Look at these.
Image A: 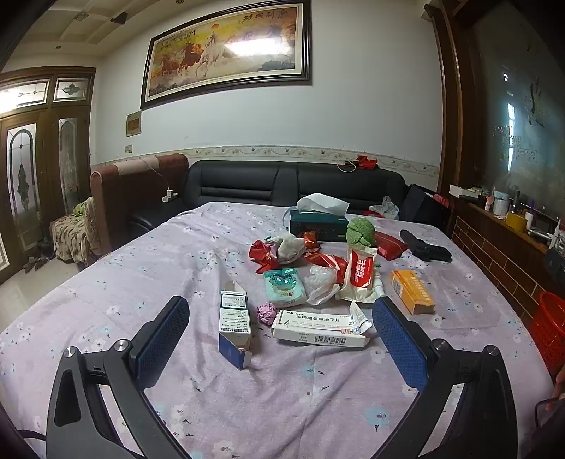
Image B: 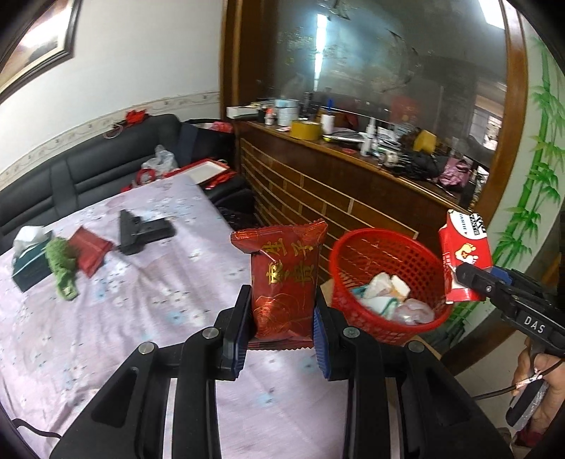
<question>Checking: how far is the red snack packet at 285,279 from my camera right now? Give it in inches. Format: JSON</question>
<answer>{"value_in": 3.7}</answer>
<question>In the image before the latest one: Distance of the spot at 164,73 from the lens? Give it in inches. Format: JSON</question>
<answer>{"value_in": 64.1}</answer>
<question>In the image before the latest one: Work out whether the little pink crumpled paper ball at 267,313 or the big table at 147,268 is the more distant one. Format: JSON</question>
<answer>{"value": "big table"}</answer>
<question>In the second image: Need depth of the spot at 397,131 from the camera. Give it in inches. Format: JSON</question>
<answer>{"value_in": 21.3}</answer>
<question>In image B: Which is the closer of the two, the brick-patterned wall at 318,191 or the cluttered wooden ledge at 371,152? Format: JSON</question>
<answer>{"value": "cluttered wooden ledge"}</answer>
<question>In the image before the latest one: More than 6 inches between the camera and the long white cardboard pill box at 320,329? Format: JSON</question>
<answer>{"value": true}</answer>
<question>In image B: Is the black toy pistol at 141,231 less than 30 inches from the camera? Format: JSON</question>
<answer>{"value": true}</answer>
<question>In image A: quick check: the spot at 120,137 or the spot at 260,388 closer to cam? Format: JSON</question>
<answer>{"value": "spot at 260,388"}</answer>
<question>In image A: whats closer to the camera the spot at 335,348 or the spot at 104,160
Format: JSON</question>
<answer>{"value": "spot at 335,348"}</answer>
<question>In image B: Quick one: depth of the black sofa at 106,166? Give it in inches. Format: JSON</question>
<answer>{"value_in": 37.3}</answer>
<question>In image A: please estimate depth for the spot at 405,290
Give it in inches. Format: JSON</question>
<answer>{"value_in": 11.8}</answer>
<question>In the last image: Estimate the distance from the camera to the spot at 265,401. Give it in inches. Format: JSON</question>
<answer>{"value_in": 6.8}</answer>
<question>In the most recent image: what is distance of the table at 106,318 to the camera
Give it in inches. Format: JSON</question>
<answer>{"value_in": 8.7}</answer>
